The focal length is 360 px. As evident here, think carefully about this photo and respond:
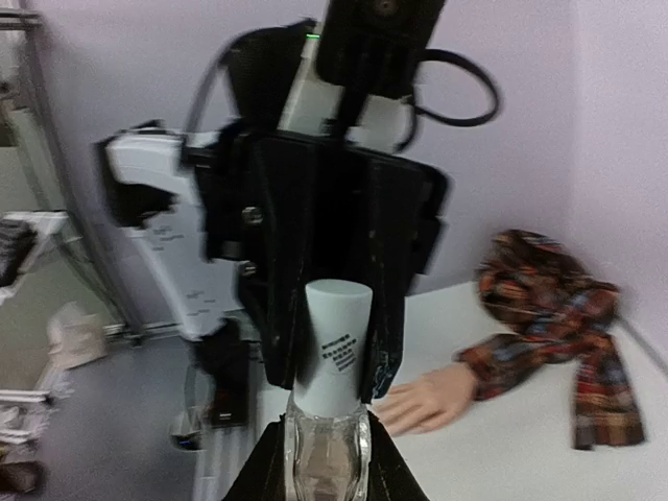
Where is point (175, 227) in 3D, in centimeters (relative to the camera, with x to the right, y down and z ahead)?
(-19.4, -3.1, 43.6)

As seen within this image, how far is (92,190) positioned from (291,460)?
732mm

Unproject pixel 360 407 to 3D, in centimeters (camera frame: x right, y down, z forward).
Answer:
(0.8, 3.7, 8.0)

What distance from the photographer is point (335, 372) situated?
0.076m

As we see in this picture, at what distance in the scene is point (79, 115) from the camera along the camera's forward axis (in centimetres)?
53.7

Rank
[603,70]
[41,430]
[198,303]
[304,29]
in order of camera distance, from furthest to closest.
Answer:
[41,430] > [603,70] > [198,303] > [304,29]

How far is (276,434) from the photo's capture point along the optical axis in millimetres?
81

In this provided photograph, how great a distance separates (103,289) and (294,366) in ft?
2.600

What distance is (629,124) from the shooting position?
49.0cm

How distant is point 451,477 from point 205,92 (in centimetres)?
70.2

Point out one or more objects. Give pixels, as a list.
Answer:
- clear bottle [326, 448]

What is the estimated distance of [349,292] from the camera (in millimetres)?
76

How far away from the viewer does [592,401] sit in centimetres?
41.0

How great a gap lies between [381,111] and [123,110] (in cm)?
60.3

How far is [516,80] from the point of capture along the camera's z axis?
551mm

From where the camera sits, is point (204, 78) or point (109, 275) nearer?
point (204, 78)

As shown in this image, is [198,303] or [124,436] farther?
[124,436]

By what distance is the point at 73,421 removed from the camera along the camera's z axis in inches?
22.45
